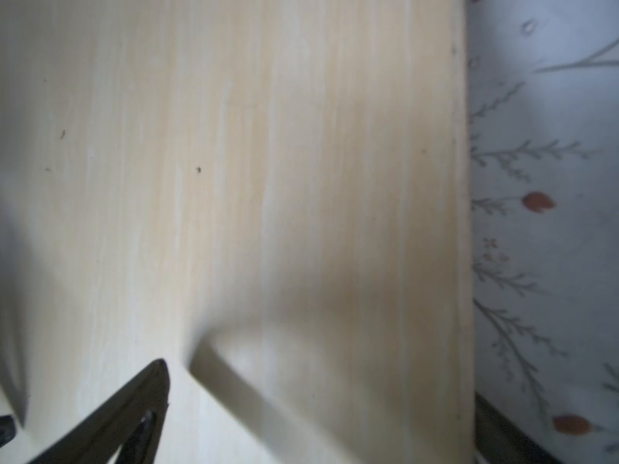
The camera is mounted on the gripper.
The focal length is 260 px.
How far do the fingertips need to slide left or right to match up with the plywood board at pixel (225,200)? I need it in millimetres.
27 mm to the left
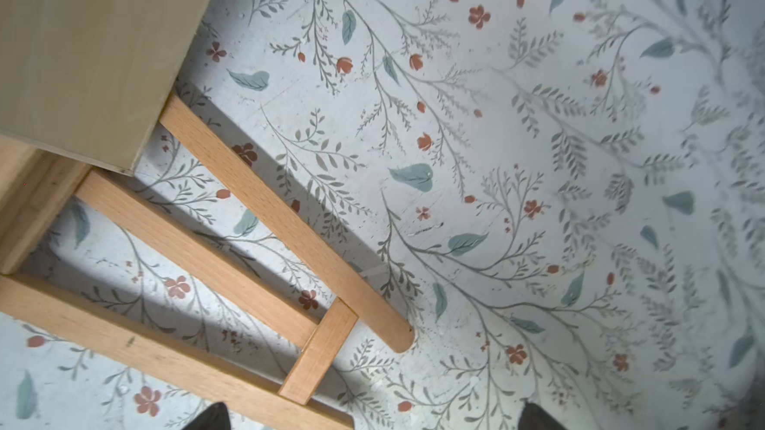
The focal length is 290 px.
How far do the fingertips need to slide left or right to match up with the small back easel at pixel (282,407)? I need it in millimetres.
59 mm to the left
